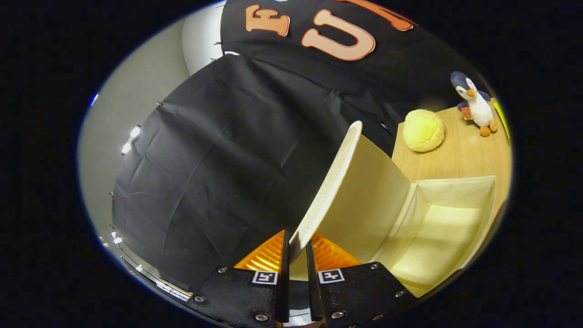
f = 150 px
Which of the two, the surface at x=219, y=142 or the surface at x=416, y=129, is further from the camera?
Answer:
The surface at x=219, y=142.
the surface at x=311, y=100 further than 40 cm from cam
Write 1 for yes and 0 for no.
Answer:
1
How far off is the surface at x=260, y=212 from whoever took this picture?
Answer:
Around 66.0 cm.
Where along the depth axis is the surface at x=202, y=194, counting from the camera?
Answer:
Around 60.3 cm.
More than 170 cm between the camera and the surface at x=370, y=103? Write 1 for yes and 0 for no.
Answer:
0
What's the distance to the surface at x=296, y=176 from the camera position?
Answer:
Around 72.2 cm.
